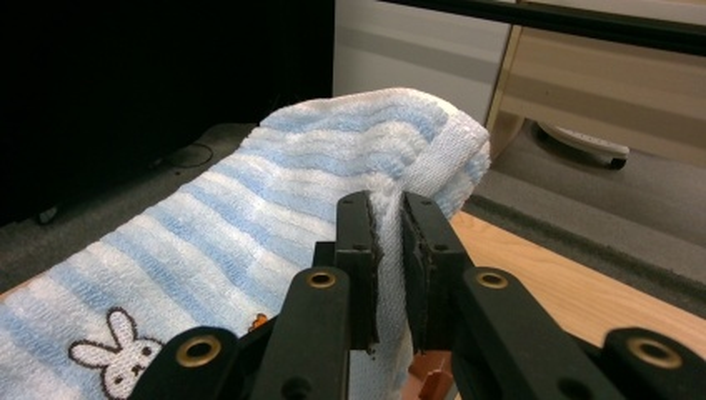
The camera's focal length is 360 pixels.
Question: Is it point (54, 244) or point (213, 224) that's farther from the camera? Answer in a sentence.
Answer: When point (54, 244) and point (213, 224) are compared by camera distance, the farther is point (54, 244).

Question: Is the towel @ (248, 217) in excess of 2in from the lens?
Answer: yes

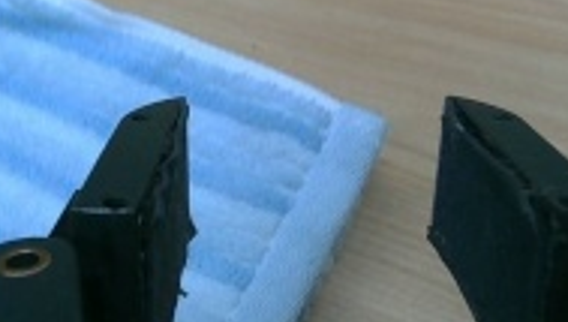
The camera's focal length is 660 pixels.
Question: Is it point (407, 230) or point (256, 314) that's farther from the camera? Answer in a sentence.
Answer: When point (407, 230) and point (256, 314) are compared by camera distance, the farther is point (407, 230).

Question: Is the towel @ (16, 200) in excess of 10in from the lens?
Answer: no

